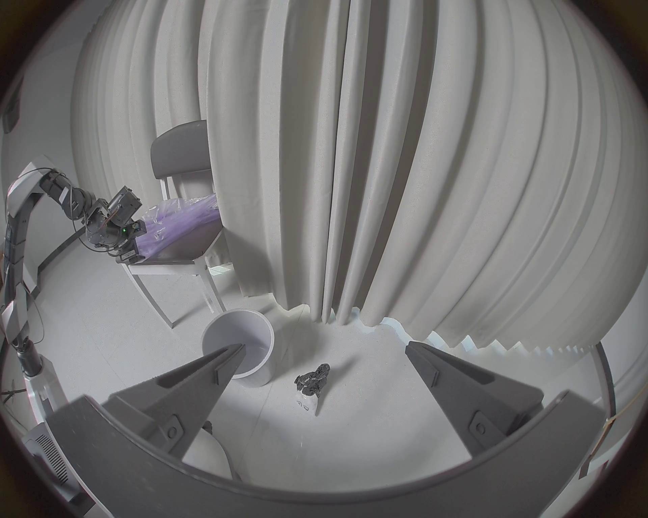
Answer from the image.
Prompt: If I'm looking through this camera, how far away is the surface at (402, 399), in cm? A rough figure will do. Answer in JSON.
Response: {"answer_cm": 53}

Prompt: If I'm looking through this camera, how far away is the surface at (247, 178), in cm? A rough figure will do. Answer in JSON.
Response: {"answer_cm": 51}

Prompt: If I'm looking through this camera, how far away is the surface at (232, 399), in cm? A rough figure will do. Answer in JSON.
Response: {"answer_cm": 48}

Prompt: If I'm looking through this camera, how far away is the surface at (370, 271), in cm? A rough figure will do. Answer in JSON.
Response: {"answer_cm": 64}

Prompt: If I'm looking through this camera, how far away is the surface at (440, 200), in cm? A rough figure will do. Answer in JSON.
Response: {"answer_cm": 41}

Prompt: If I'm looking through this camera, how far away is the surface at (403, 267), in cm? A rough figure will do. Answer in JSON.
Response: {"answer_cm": 54}

